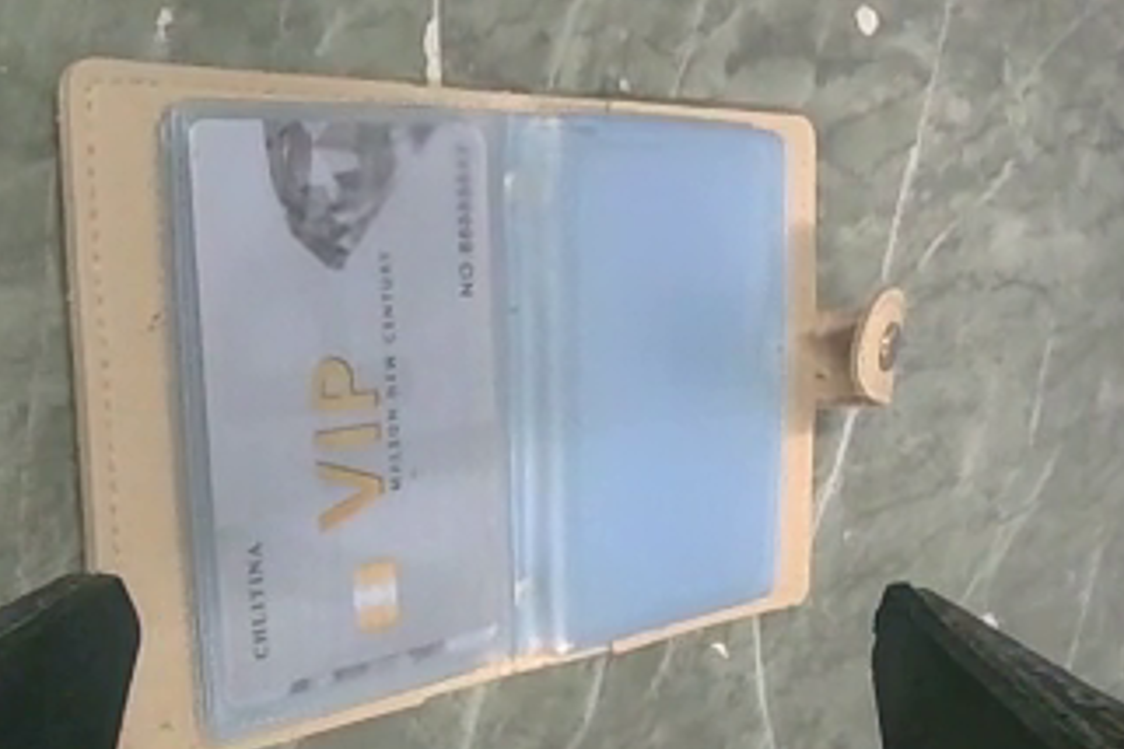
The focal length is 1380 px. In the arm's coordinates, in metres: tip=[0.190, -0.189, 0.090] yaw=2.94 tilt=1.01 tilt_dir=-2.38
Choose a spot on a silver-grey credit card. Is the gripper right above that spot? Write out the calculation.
Silver-grey credit card: pixel (351, 540)
Going straight down, the gripper lands at: (206, 528)
Offset right in the image ≈ 0.026 m
Offset up in the image ≈ -0.005 m
Image right, in the arm's axes = (cos(yaw), sin(yaw)) = (cos(2.94), sin(2.94)) = (-0.980, 0.200)
Image up, in the arm's axes = (-sin(yaw), cos(yaw)) = (-0.200, -0.980)
Move = offset right * image right + offset up * image up = 0.026 * (-0.980, 0.200) + (-0.005) * (-0.200, -0.980) = (-0.024, 0.010) m
Goal = tip + move = (0.190, -0.189) + (-0.024, 0.010) = (0.166, -0.179) m
Distance to move = sqrt((-0.024)^2 + 0.010^2) = 0.026 m
Lined up (within 0.02 m)? 0.026 >= 0.02, so no
